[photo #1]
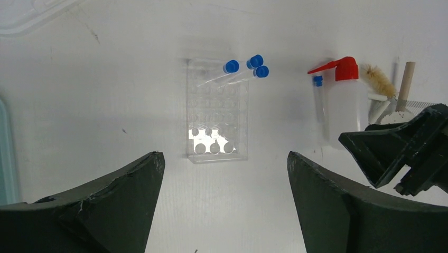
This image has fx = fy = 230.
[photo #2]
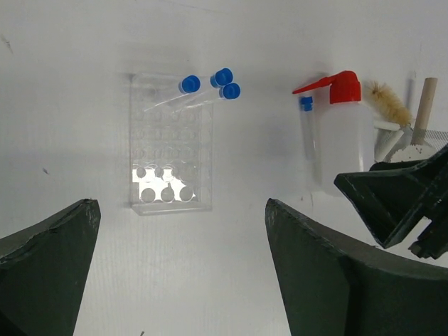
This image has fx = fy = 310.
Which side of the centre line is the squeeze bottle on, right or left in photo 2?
Right

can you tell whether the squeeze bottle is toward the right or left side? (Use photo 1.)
Right

